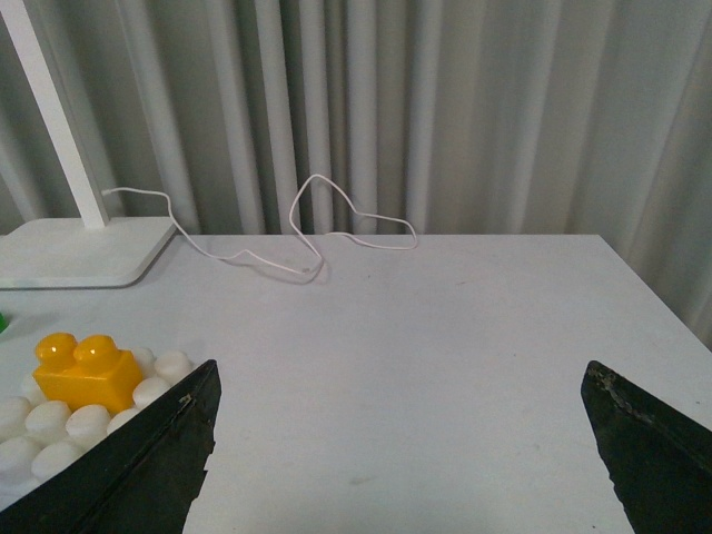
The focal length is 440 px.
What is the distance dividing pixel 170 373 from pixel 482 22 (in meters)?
0.493

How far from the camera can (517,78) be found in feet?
1.764

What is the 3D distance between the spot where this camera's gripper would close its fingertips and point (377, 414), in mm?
253

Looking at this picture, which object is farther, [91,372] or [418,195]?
[418,195]

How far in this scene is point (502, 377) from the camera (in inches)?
14.44

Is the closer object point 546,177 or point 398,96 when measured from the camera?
point 398,96

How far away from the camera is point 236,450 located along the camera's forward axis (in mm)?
313

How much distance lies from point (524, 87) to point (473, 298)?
0.276m

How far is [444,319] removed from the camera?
1.428 ft

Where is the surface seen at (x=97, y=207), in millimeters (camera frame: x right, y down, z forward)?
(-334, -84, 567)

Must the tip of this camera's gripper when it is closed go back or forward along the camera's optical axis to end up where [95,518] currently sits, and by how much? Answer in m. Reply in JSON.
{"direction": "back", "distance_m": 0.041}

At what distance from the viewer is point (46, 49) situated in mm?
478

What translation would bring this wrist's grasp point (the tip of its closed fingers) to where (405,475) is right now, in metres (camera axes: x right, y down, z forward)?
(0.025, 0.113, 0.193)

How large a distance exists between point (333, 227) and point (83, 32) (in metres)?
0.381

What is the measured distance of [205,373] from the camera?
0.092m

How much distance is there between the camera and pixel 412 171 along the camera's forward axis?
1.901ft

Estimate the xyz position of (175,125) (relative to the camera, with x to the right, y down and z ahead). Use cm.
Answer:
(-23.0, -18.7, 55.9)

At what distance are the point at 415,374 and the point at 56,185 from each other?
1.932 ft

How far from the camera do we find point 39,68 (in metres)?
0.479

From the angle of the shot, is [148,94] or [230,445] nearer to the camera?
[230,445]

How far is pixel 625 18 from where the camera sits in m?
0.501

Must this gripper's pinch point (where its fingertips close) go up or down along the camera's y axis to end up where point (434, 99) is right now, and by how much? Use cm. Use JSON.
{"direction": "up", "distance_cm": 23.0}

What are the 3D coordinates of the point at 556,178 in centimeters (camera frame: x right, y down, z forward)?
(27.2, -12.8, 59.9)

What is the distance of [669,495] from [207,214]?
64.0cm

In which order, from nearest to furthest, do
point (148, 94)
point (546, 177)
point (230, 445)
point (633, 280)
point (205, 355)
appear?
point (230, 445)
point (205, 355)
point (633, 280)
point (148, 94)
point (546, 177)

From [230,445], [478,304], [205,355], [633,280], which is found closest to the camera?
[230,445]

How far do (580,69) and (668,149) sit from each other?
0.150 meters
